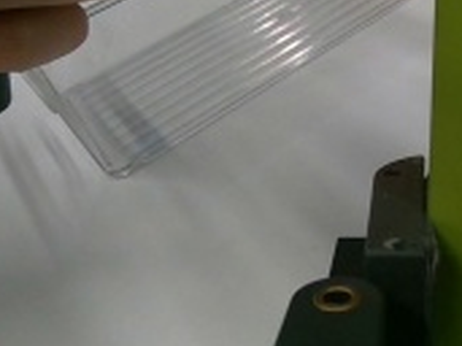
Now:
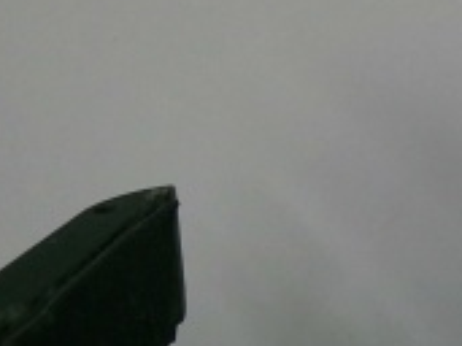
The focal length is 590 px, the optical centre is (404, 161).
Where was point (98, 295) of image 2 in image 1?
on the gripper
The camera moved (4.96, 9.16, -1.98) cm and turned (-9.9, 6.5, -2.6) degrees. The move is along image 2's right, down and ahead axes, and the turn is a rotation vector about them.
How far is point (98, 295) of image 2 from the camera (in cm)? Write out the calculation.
In image 1: it moves with the camera, so can't triangulate
Estimated depth ≈ 6.9 cm
